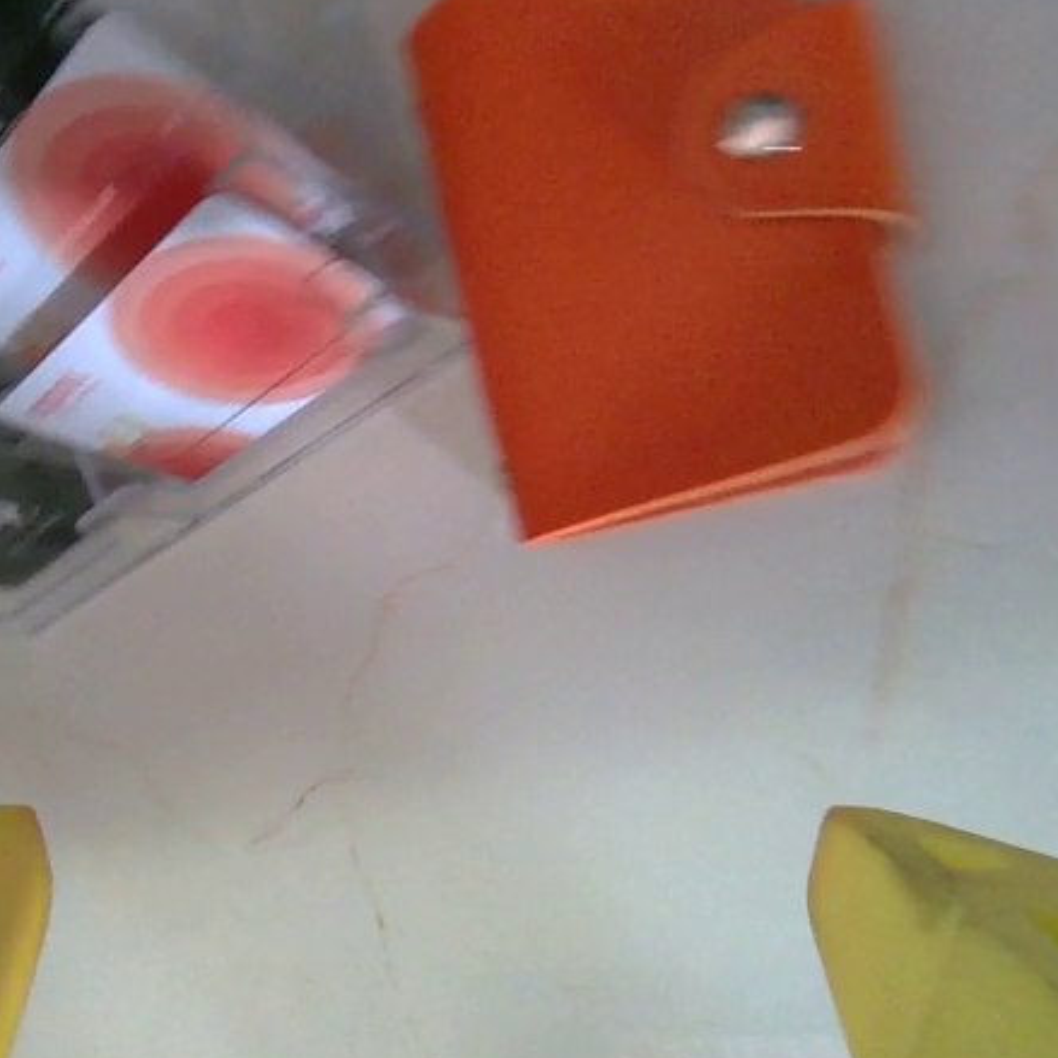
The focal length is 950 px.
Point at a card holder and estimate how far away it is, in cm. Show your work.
Pixel: (676, 225)
Edges: (456, 256), (895, 154)
Apparent size = sqrt((895 - 456)^2 + (256 - 154)^2) = 451 px
Actual size ≈ 7.6 cm
Distance = focal length * actual size / apparent size = 950 * 7.6 / 451 = 16.0 cm
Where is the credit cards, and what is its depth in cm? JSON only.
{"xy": [61, 297], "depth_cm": 19.7}
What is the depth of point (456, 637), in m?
0.20
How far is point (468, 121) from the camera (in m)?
0.17
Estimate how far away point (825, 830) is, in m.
0.09
